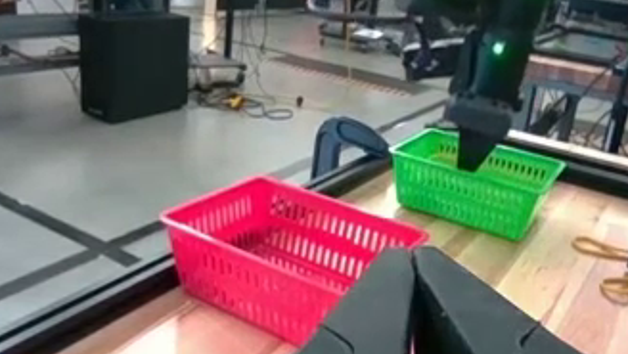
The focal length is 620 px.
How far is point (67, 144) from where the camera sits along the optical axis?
319.1cm

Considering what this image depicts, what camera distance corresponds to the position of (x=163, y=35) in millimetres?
3643

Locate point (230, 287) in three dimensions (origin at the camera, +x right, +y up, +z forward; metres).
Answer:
(-0.052, -0.070, 0.400)

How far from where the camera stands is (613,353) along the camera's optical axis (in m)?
0.410

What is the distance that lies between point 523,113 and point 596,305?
142.9cm

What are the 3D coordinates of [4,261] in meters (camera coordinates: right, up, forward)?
(-1.011, -0.276, 2.106)

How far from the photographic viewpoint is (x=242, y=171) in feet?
10.052

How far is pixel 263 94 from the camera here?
4.473m

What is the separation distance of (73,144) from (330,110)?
1.700 meters

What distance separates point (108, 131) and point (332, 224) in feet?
10.439

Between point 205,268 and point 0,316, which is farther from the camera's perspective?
point 0,316

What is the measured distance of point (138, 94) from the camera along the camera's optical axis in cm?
363.8

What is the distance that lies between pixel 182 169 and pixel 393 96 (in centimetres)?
218.3

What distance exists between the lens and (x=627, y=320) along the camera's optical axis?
452mm

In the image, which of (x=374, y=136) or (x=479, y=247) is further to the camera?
(x=374, y=136)

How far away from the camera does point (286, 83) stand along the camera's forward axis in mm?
4827

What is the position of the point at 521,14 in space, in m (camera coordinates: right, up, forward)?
(0.176, 0.138, 0.511)

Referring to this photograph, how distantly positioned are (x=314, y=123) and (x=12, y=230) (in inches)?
79.37

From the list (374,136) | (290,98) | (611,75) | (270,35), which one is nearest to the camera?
(374,136)

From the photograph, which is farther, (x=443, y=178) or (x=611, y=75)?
(x=611, y=75)

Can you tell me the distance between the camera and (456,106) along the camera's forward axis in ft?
1.708

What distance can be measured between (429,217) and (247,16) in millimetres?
5270

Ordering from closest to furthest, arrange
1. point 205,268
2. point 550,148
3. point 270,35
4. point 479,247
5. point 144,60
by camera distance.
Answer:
point 205,268, point 479,247, point 550,148, point 144,60, point 270,35
